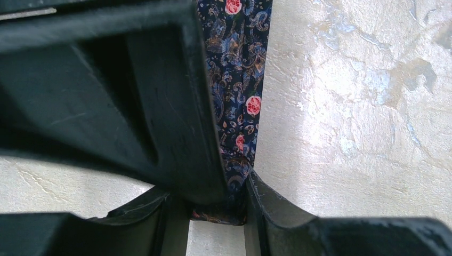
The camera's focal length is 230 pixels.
**Question:** left or right of the jaws: the fabric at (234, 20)
**Answer:** right

**Question:** From the fingertips, how far forward (along the gripper axis) is the fabric? (in m)
**Answer:** 0.067

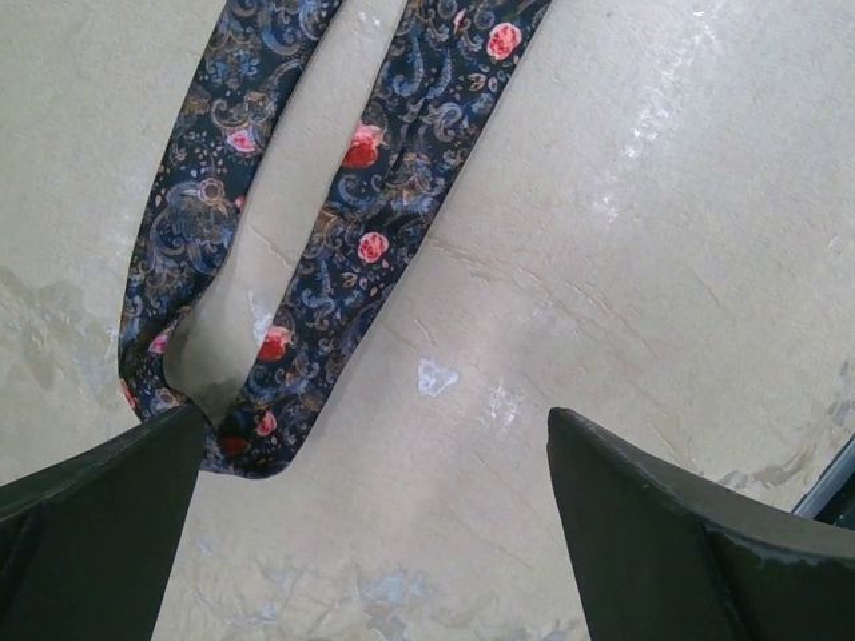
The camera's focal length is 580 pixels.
**Question:** left or right of the jaws: the fabric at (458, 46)
**Answer:** right

**Question:** From the fingertips, how far forward (along the gripper axis) is the fabric? (in m)
**Answer:** 0.125

